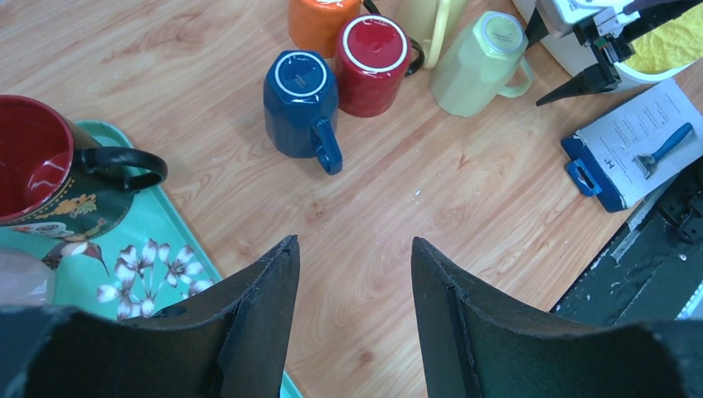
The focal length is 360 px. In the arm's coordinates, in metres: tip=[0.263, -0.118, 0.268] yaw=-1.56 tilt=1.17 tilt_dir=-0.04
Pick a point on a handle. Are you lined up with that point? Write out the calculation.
Handle: pixel (328, 152)
Where the gripper would land if it went straight down: (329, 280)
Gap right in the image ≈ -0.007 m
Gap up in the image ≈ 0.126 m
Image right, in the arm's axes = (cos(yaw), sin(yaw)) = (cos(-1.56), sin(-1.56)) = (0.011, -1.000)
Image up, in the arm's axes = (-sin(yaw), cos(yaw)) = (1.000, 0.011)
Move = gap right × image right + gap up × image up = -0.007 × (0.011, -1.000) + 0.126 × (1.000, 0.011) = (0.126, 0.008) m
Target = tip + move = (0.263, -0.118) + (0.126, 0.008) = (0.389, -0.110) m
Length of the move = √(0.126² + 0.008²) = 0.126 m
Lined up (within 0.02 m)? 0.126 ≥ 0.02, so no
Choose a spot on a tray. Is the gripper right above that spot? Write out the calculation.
Tray: pixel (152, 231)
Where the gripper would land if it went straight down: (329, 280)
Gap right in the image ≈ -0.189 m
Gap up in the image ≈ 0.048 m
Image right, in the arm's axes = (cos(yaw), sin(yaw)) = (cos(-1.56), sin(-1.56)) = (0.011, -1.000)
Image up, in the arm's axes = (-sin(yaw), cos(yaw)) = (1.000, 0.011)
Move = gap right × image right + gap up × image up = -0.189 × (0.011, -1.000) + 0.048 × (1.000, 0.011) = (0.046, 0.190) m
Target = tip + move = (0.263, -0.118) + (0.046, 0.190) = (0.309, 0.072) m
Length of the move = √(0.046² + 0.190²) = 0.195 m
Lined up (within 0.02 m)? 0.195 ≥ 0.02, so no
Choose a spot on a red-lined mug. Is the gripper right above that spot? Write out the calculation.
Red-lined mug: pixel (374, 64)
Where the gripper would land if it went straight down: (329, 280)
Gap right in the image ≈ 0.036 m
Gap up in the image ≈ 0.217 m
Image right, in the arm's axes = (cos(yaw), sin(yaw)) = (cos(-1.56), sin(-1.56)) = (0.011, -1.000)
Image up, in the arm's axes = (-sin(yaw), cos(yaw)) = (1.000, 0.011)
Move = gap right × image right + gap up × image up = 0.036 × (0.011, -1.000) + 0.217 × (1.000, 0.011) = (0.217, -0.034) m
Target = tip + move = (0.263, -0.118) + (0.217, -0.034) = (0.480, -0.152) m
Length of the move = √(0.217² + (-0.034)²) = 0.220 m
Lined up (within 0.02 m)? 0.220 ≥ 0.02, so no
